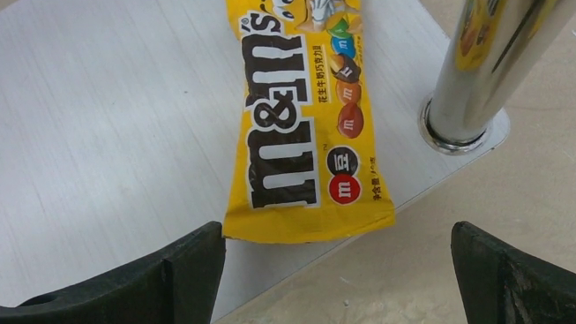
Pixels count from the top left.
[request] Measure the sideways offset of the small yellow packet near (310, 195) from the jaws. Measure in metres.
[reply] 0.010 m left, roughly.
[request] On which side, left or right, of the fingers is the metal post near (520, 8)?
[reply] Should be right.
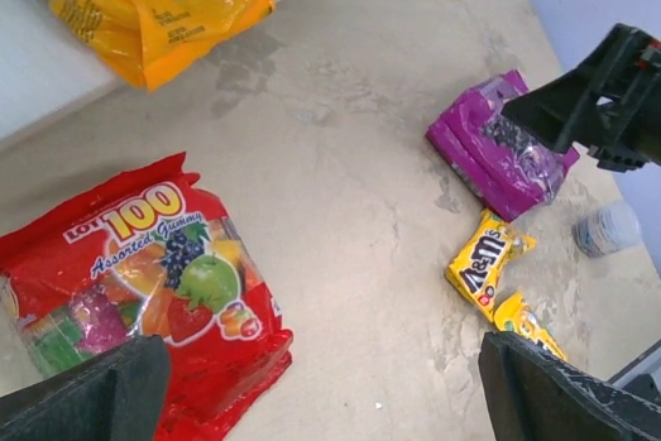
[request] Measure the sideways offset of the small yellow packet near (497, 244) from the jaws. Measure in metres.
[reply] 0.149 m right, roughly.
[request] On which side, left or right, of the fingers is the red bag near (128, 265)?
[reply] Should be left.
